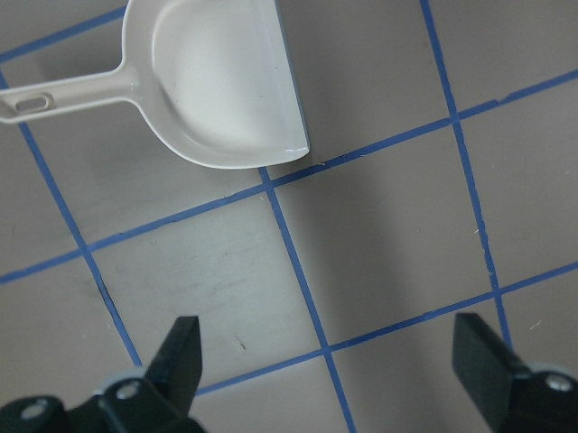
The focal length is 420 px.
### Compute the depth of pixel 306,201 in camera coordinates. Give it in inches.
roughly 20.2 inches

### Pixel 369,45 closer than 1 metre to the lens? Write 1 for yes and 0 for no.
1

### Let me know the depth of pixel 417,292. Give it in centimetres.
roughly 54.7 centimetres

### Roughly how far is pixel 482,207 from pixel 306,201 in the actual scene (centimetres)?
roughly 22.1 centimetres

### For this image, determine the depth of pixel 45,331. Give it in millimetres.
roughly 530 millimetres

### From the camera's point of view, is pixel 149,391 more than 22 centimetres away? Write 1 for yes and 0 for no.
0

